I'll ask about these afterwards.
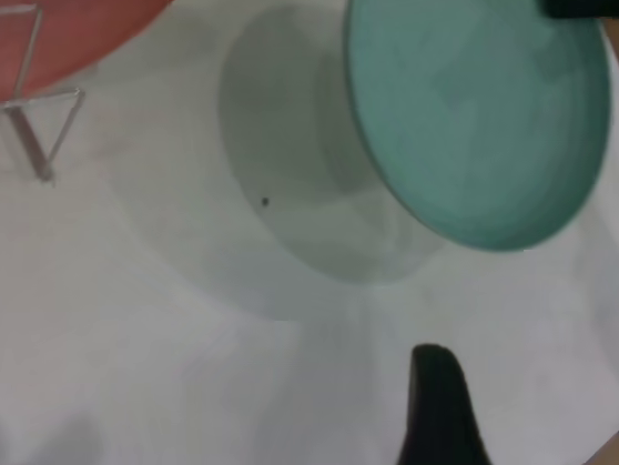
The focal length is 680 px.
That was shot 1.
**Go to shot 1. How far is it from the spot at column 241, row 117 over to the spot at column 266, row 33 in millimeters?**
67 mm

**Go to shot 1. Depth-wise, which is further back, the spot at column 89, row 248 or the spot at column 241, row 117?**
the spot at column 241, row 117

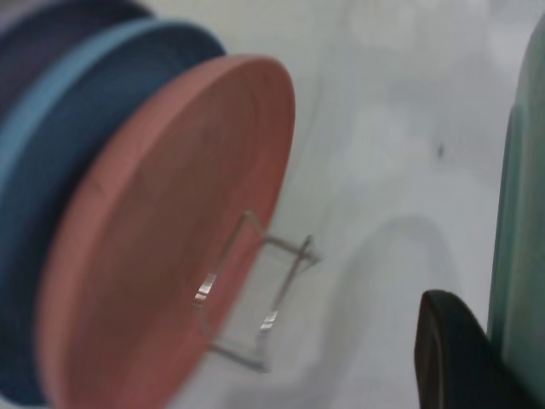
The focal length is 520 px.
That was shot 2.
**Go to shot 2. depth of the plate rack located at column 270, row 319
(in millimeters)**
356 mm

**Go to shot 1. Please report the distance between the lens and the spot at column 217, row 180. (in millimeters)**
396 mm

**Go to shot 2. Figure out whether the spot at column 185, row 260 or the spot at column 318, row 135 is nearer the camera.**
the spot at column 185, row 260

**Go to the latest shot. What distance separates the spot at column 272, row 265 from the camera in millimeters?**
367 mm

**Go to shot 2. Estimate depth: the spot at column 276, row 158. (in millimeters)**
327 mm

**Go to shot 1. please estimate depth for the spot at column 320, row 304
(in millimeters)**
416 mm

